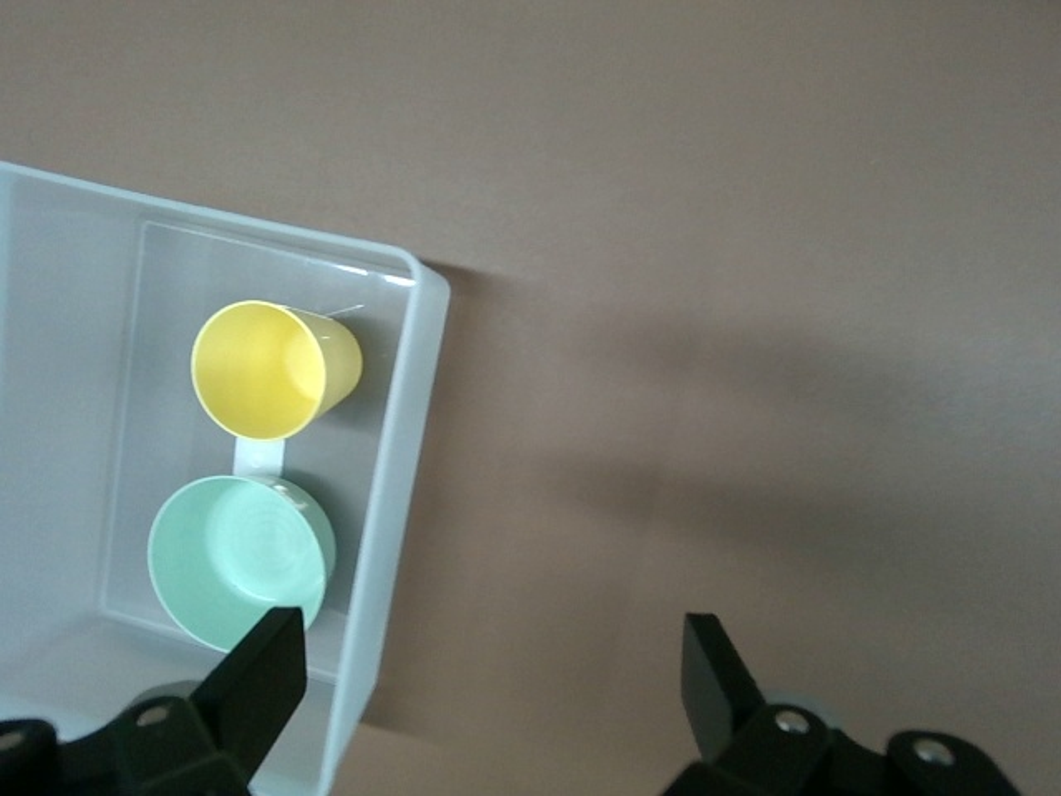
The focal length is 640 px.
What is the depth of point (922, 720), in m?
0.41
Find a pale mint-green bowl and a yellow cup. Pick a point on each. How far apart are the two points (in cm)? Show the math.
Pale mint-green bowl: at (241, 546), depth ≈ 45.0 cm
Yellow cup: at (274, 365), depth ≈ 41.0 cm
Gap in the image plane ≈ 13.1 cm
Depth gap = 45.0 - 41.0 = 4.0 cm
Distance = √(gap in the image plane² + depth gap²) = √(13.1² + 4.0²) = 13.7 cm
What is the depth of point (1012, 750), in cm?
41.0
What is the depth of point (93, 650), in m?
0.44
